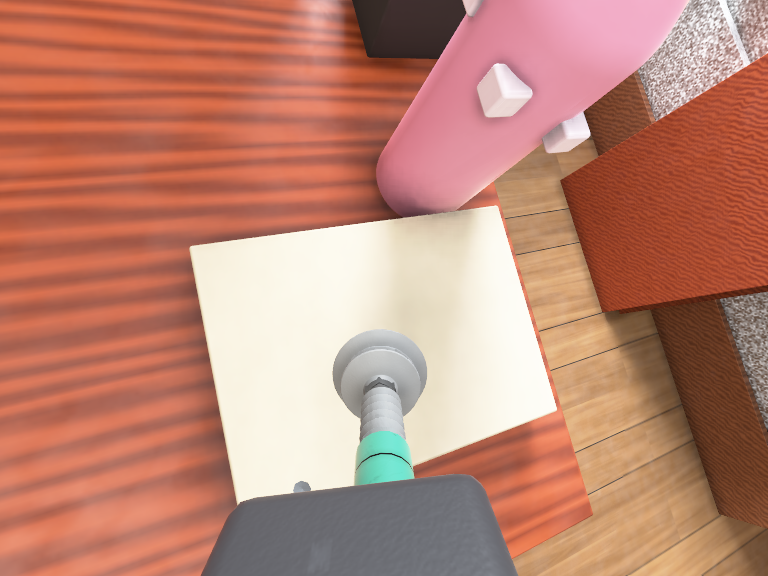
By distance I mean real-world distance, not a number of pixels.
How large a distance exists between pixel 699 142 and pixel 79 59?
1.283 metres

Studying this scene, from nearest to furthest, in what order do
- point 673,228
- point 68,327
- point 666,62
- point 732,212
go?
point 68,327, point 732,212, point 673,228, point 666,62

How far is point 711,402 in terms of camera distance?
1321 millimetres

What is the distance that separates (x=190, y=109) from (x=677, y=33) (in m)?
1.569

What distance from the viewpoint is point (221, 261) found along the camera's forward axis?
9.08 inches

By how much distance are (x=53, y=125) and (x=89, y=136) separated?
2.0 centimetres

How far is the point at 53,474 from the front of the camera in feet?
0.691

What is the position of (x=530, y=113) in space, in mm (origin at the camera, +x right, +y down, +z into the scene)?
(66, -79, 178)

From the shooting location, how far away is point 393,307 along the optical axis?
0.260 metres

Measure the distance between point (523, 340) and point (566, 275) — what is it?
1200 mm

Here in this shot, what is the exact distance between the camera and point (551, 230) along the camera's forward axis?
4.524ft

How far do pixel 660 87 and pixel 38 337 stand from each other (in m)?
1.694

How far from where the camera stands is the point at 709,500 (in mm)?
1368

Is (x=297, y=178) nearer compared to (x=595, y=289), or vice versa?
(x=297, y=178)

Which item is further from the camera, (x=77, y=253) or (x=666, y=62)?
(x=666, y=62)

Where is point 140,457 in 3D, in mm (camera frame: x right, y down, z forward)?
(-139, 97, 224)

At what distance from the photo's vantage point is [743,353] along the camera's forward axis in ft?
4.025

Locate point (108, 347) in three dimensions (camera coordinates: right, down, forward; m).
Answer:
(-0.161, 0.035, 0.230)

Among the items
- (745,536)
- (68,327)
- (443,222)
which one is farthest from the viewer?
(745,536)

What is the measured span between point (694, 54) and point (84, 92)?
1.589 m

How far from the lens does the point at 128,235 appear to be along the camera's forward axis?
245 mm

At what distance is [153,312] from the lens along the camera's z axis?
241 mm

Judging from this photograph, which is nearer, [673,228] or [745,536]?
[673,228]
